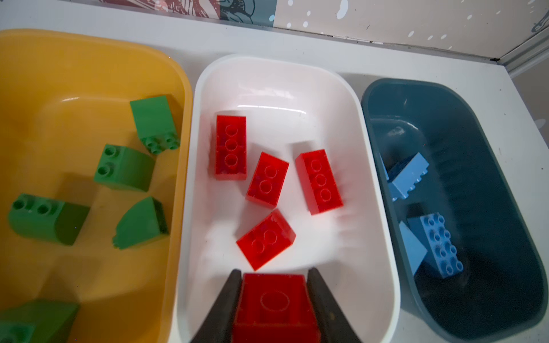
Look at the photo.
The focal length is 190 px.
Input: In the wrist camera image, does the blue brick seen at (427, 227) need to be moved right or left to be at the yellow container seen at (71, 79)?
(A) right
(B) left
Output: B
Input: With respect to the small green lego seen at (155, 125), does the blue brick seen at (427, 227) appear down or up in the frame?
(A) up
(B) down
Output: B
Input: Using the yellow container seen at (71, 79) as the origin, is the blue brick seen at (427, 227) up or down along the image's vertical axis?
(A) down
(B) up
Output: A
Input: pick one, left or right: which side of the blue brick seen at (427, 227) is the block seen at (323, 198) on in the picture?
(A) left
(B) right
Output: A
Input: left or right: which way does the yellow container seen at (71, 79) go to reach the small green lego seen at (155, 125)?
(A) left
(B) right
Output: B
